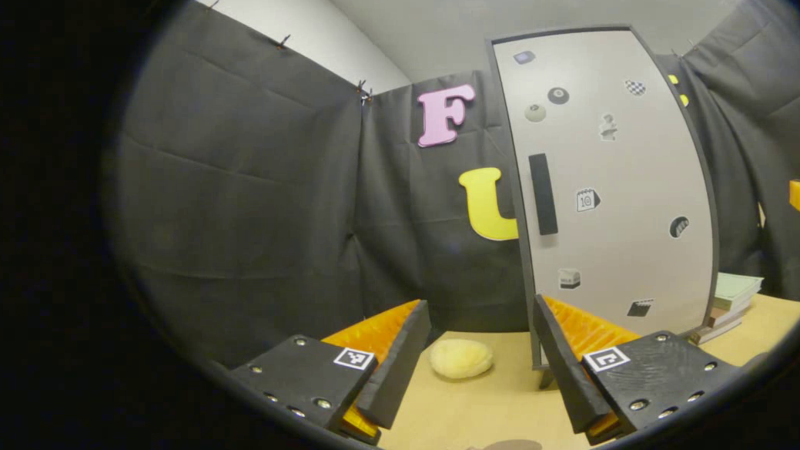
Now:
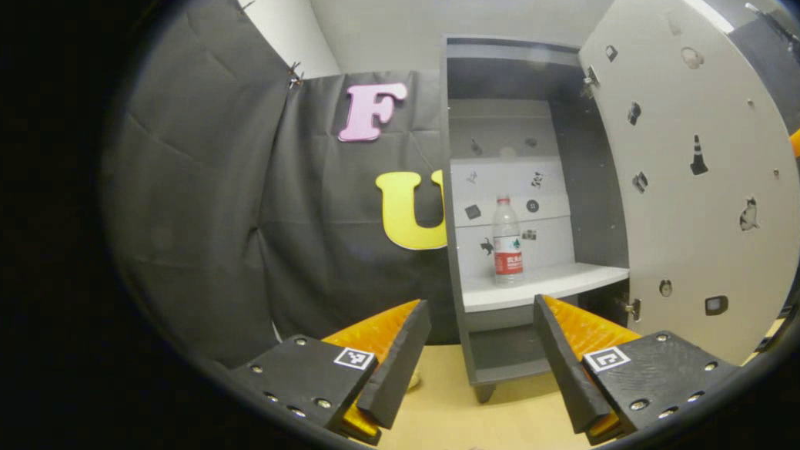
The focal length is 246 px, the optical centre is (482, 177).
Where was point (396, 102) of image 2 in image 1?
[465, 103]
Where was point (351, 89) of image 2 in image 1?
[421, 97]
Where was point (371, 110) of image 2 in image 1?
[444, 114]
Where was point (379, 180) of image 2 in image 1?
[461, 178]
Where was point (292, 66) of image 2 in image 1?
[359, 85]
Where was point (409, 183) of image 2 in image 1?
[490, 178]
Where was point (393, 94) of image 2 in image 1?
[462, 96]
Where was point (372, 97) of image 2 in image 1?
[442, 102]
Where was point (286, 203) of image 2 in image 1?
[377, 208]
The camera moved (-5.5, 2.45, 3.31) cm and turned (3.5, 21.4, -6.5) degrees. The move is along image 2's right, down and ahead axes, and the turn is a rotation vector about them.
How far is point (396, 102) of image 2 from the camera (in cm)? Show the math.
In image 1: (465, 103)
Lens distortion: too large to triangulate
Depth ≈ 103.1 cm
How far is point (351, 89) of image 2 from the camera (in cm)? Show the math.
In image 1: (421, 97)
Lens distortion: too large to triangulate
Depth ≈ 99.3 cm
